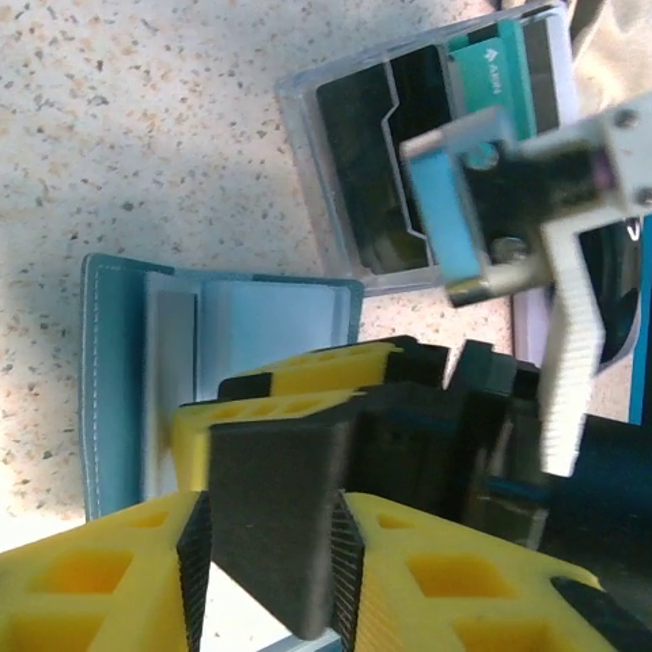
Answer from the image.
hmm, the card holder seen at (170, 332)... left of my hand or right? That's left.
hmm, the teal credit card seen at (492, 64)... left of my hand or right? That's right.
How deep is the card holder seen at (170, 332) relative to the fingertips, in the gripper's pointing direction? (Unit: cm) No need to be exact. Around 9 centimeters to go.
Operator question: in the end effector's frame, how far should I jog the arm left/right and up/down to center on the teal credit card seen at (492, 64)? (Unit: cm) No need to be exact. You'd move 9 centimeters to the right and 7 centimeters up.
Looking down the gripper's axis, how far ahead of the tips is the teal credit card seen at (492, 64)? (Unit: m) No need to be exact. 0.19 meters in the pointing direction.
